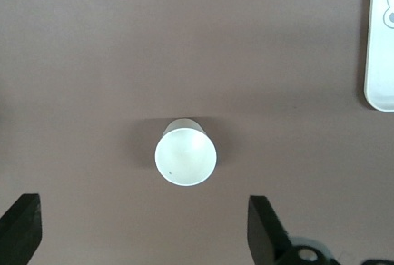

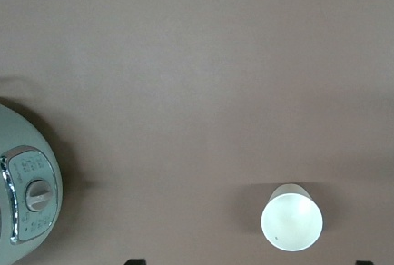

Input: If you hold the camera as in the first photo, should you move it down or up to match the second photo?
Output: Up
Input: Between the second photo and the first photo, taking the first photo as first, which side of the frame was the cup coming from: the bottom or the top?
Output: The top
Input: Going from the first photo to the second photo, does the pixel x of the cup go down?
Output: No
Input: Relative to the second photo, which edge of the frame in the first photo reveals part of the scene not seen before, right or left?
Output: Right
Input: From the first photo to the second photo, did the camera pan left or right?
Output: Left
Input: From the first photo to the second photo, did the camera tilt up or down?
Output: Up
